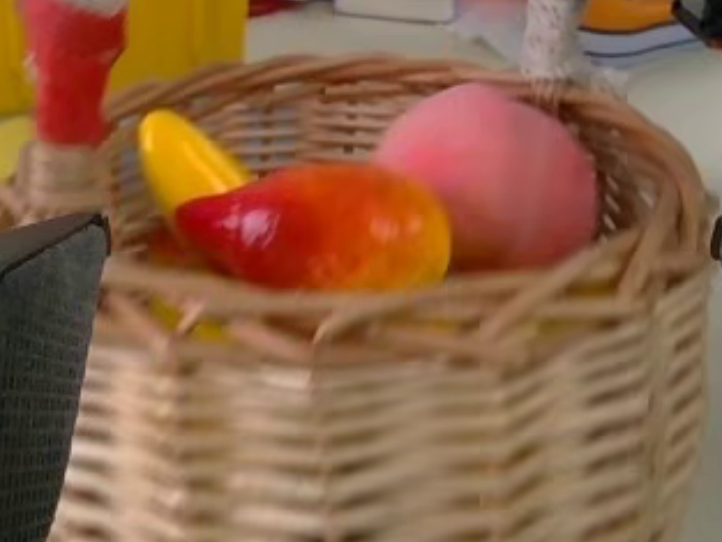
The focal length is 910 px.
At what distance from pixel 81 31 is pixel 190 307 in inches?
2.12

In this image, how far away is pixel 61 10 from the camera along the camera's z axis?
0.15 m

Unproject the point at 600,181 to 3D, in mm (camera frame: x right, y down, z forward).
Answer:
(73, -28, 276)

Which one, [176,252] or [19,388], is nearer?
[19,388]

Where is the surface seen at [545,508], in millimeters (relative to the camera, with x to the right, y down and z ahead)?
(38, 49, 196)

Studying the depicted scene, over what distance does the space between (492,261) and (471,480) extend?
0.09 metres

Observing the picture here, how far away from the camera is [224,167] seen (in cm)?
24.3

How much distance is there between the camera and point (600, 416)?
0.629 feet

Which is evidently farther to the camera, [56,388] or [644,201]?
[644,201]

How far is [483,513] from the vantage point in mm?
187

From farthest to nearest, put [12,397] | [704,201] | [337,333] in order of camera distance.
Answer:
[704,201], [337,333], [12,397]

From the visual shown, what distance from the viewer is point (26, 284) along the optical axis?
0.259ft

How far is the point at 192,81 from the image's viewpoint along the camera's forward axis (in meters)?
0.31

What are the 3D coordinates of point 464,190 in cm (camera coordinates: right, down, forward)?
(2.9, -2.3, 25.5)

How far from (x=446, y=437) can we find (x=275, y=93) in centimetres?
18.4

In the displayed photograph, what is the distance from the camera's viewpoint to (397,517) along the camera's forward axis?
0.600 feet

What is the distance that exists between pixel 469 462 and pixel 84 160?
0.09m

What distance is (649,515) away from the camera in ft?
0.72

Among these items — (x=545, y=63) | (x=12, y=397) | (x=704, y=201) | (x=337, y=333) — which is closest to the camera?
(x=12, y=397)

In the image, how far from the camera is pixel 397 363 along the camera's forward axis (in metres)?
0.17

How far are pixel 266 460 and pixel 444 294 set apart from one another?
0.151ft

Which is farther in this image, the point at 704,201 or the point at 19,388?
the point at 704,201

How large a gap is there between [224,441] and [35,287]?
98 mm
